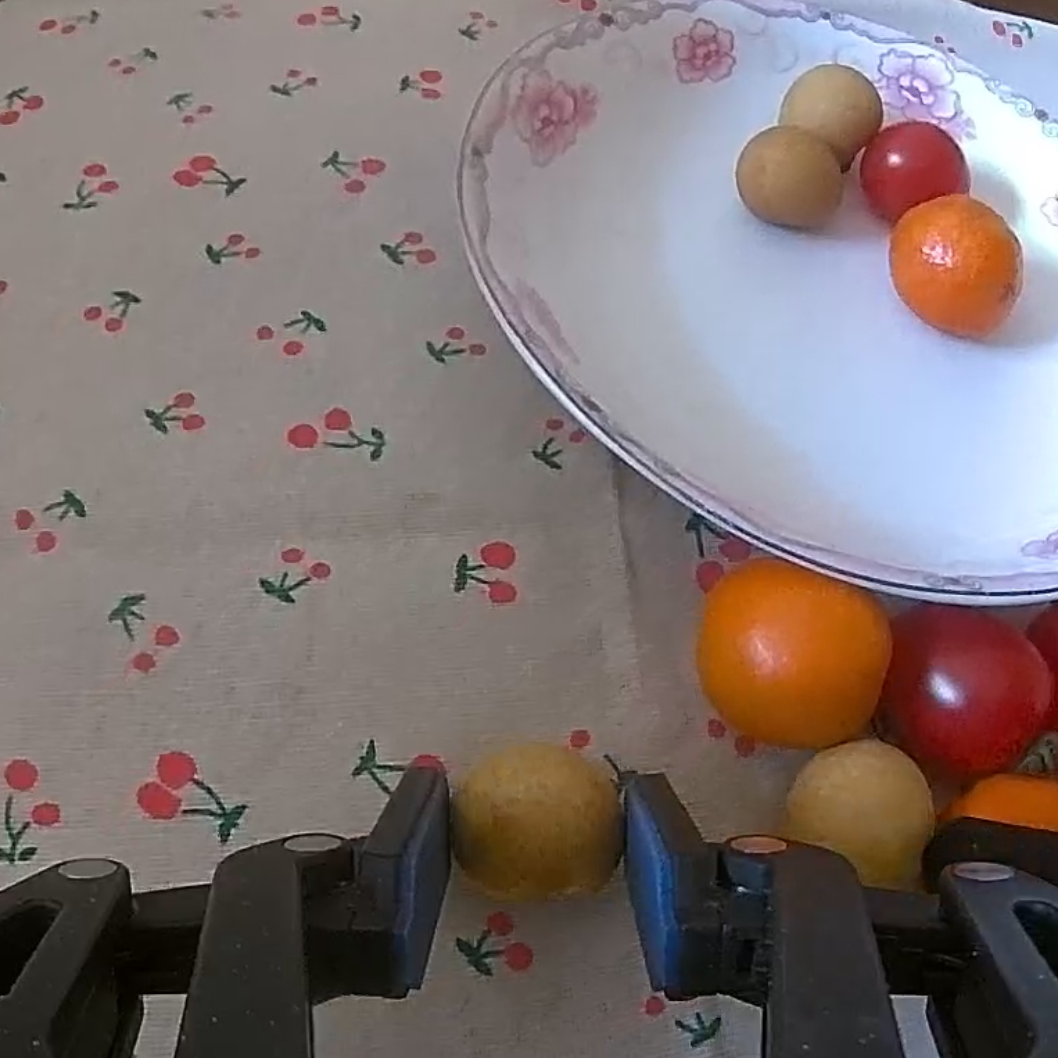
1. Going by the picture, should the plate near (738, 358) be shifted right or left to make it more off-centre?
right
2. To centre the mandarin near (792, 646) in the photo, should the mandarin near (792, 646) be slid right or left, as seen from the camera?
left
